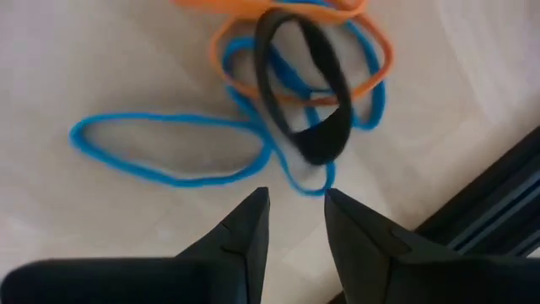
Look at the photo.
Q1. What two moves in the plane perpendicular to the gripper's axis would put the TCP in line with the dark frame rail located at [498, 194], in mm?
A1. right 127, down 25

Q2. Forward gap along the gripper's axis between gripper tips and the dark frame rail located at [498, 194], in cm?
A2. 4.9

